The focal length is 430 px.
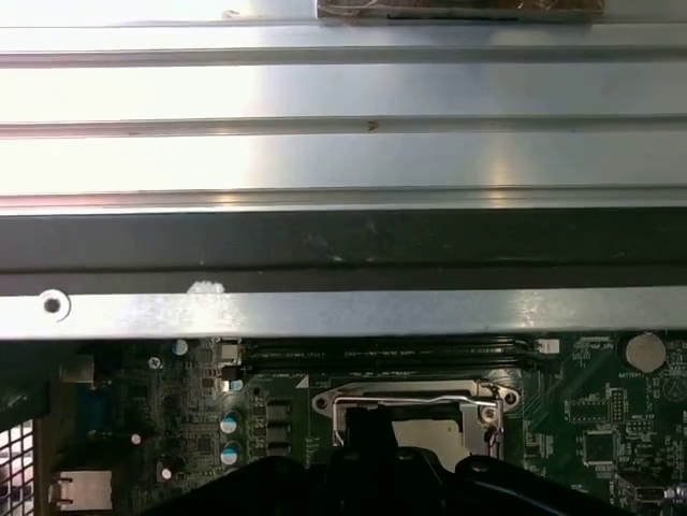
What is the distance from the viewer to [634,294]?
0.06 metres

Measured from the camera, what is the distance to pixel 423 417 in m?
0.20

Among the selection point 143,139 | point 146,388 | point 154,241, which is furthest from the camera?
point 143,139

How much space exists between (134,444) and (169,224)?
18.5cm

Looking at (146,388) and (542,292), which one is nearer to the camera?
(542,292)

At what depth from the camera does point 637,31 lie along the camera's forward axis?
0.794 ft

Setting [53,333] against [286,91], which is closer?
[53,333]

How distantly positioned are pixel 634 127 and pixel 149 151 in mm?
278

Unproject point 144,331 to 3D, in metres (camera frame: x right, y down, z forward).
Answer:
(-0.029, 0.010, 0.063)

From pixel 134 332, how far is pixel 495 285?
0.178ft

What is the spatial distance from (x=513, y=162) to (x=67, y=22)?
0.871 ft

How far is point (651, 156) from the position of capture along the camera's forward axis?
243 mm

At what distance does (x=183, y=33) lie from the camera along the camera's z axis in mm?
238

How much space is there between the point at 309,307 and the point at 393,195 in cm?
18.8

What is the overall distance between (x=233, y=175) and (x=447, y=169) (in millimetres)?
121

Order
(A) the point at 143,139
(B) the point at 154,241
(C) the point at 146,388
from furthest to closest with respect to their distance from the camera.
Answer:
(A) the point at 143,139 → (C) the point at 146,388 → (B) the point at 154,241

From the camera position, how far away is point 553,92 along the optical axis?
24.2cm

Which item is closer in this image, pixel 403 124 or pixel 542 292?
pixel 542 292

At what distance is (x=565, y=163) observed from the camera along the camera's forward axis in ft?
0.80

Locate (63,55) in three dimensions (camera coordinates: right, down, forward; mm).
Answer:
(-156, -117, 237)

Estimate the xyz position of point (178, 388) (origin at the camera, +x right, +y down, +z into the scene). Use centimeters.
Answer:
(-8.0, 6.2, 21.0)

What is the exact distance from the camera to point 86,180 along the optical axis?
23.6cm

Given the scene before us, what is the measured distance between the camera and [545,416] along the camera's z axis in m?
0.21
